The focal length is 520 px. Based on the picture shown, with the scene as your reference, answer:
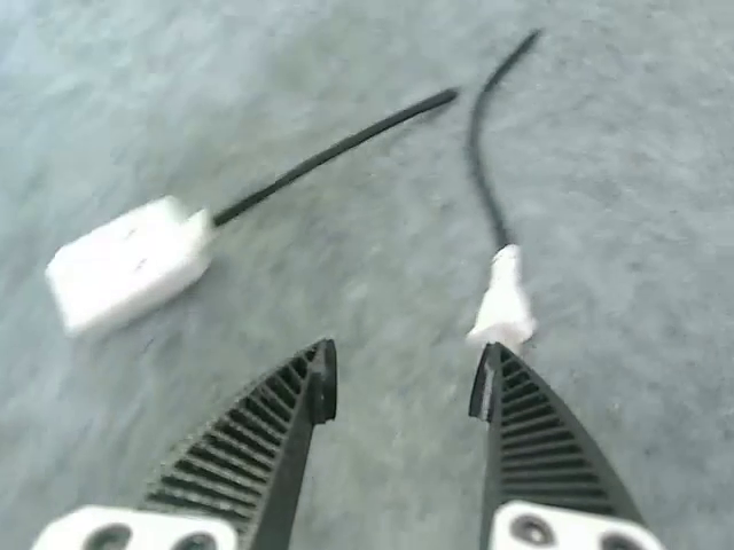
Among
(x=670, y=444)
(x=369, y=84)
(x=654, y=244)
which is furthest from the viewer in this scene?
(x=369, y=84)

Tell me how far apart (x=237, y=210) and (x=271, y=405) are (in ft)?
0.44

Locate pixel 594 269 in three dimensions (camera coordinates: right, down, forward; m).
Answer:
(0.091, -0.002, 0.219)

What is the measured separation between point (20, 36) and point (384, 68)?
7.56 inches

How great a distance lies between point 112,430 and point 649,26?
12.64 inches

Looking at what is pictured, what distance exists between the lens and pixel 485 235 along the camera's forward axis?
0.738ft

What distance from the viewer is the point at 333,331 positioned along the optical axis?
20.8cm

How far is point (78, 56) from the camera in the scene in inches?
10.33

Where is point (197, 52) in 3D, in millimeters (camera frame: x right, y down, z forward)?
(-92, -114, 265)

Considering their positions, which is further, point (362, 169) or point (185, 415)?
point (362, 169)

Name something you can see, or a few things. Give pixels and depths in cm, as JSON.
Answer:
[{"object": "white two-prong plug", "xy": [504, 303], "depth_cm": 19.7}, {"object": "socket", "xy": [127, 264], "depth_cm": 19.3}]

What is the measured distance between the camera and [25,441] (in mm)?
191

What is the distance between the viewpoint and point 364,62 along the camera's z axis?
26.5cm

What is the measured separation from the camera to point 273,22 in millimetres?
275

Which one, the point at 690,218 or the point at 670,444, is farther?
the point at 690,218

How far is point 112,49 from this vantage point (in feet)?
0.87

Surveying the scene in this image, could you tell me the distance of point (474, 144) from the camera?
245mm

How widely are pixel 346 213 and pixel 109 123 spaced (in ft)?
0.41
